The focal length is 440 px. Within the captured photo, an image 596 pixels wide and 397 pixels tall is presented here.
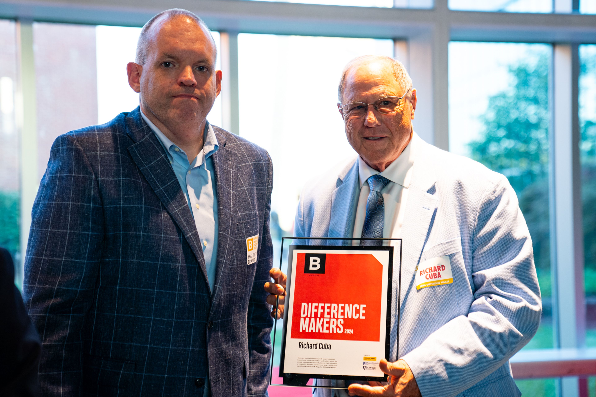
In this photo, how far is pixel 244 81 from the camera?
3363 millimetres

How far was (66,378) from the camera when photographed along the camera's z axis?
1.44 metres

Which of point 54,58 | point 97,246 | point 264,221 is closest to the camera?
point 97,246

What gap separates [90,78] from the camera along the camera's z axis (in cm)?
313

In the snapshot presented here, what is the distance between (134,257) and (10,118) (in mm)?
2197

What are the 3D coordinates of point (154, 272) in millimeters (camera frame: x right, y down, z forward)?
(-496, 256, 1529)

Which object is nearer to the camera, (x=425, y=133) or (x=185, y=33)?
(x=185, y=33)

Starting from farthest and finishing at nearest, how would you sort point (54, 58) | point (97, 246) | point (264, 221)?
point (54, 58), point (264, 221), point (97, 246)

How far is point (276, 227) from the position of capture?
3.45 m

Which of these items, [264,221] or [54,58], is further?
[54,58]

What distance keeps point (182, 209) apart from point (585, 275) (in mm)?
3677

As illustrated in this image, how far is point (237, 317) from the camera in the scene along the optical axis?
172cm

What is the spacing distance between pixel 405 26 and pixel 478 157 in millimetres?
1223

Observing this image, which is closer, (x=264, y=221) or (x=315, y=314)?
(x=315, y=314)

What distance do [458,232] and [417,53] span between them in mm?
2173

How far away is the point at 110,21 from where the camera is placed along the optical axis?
3111 millimetres

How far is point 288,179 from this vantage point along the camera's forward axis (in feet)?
11.3

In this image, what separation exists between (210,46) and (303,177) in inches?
73.9

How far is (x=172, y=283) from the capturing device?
5.05ft

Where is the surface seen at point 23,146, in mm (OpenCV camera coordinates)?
(-1879, -357, 3018)

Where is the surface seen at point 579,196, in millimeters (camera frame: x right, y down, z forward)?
(2351, -21, 3686)

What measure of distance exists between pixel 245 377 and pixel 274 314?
27 centimetres

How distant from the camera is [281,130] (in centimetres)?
344
